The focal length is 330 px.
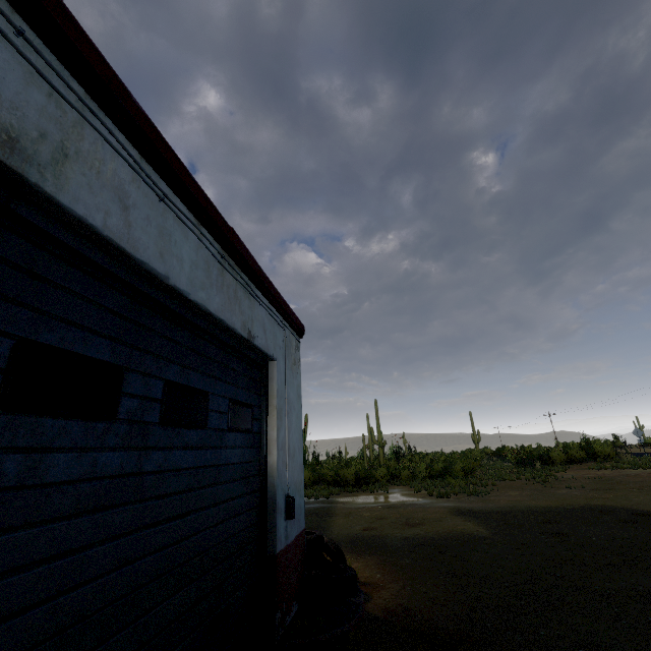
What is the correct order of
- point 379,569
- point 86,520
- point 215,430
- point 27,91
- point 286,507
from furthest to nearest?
1. point 379,569
2. point 286,507
3. point 215,430
4. point 86,520
5. point 27,91

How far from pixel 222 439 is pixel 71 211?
2379 mm

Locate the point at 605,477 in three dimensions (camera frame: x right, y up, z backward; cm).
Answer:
(1656, -899, -1923)

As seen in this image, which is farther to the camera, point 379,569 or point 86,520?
point 379,569

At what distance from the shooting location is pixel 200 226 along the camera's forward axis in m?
3.05

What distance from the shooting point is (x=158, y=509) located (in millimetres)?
2311

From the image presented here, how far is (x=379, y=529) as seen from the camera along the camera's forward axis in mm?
9992

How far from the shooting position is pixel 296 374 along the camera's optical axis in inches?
225

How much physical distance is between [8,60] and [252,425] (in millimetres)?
3599

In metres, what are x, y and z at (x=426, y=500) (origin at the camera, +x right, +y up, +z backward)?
(4.74, -8.21, -15.23)

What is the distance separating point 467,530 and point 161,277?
10022mm

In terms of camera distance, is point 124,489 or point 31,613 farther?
point 124,489

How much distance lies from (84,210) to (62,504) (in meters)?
1.56

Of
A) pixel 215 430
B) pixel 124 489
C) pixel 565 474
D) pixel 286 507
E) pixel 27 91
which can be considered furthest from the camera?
pixel 565 474

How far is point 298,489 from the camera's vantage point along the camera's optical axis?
16.5ft

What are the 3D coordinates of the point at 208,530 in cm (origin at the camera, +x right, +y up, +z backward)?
(-104, -181, -287)

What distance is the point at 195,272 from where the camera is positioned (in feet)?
9.39

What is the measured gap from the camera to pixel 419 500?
15.4 metres

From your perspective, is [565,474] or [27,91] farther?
[565,474]

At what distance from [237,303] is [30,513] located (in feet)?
8.00

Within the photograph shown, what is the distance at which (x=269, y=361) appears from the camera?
4.72 metres

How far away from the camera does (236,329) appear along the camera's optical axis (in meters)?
3.54

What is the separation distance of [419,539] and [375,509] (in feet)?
19.1
